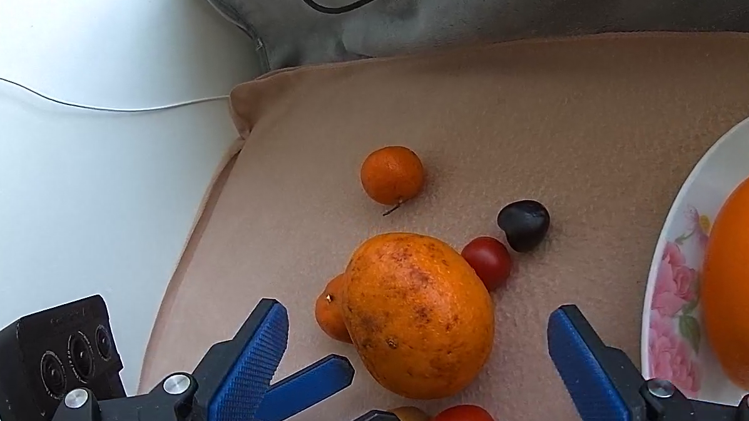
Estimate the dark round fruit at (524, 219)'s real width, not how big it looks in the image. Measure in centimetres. 2.3cm
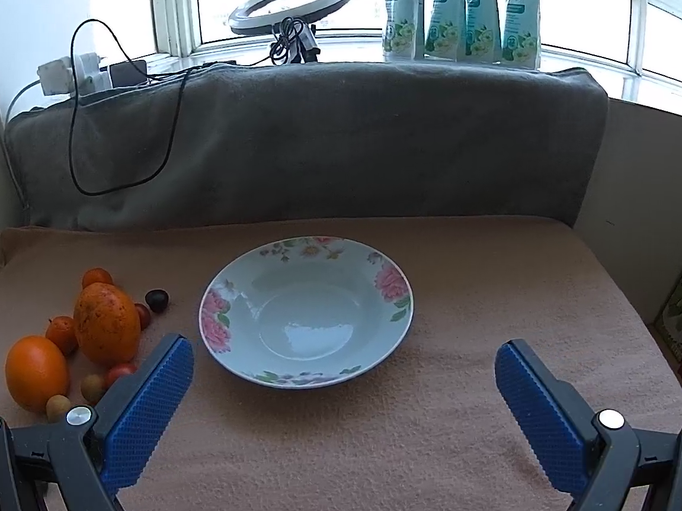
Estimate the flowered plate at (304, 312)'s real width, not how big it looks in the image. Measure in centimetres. 17.8cm
